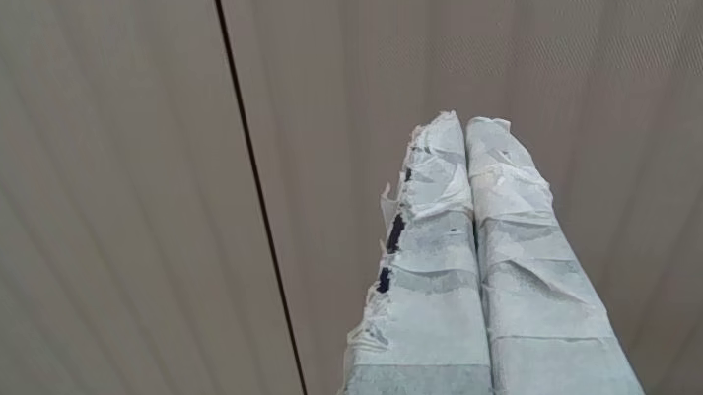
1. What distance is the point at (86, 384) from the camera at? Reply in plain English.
25.2 in from the camera.
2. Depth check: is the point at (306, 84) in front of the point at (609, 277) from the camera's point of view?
yes
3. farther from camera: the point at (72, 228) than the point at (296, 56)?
yes
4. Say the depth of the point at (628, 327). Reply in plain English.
Around 19.7 in.
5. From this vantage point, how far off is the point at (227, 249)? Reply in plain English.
Somewhere near 18.6 in.
